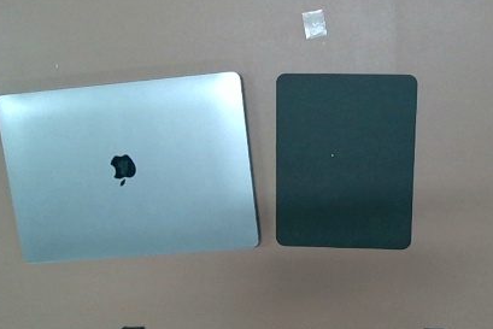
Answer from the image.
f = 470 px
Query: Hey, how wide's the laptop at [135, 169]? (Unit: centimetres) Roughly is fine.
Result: 21 cm
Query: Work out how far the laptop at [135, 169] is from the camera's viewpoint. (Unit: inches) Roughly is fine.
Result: 22 in
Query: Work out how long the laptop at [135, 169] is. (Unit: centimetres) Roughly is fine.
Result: 31 cm
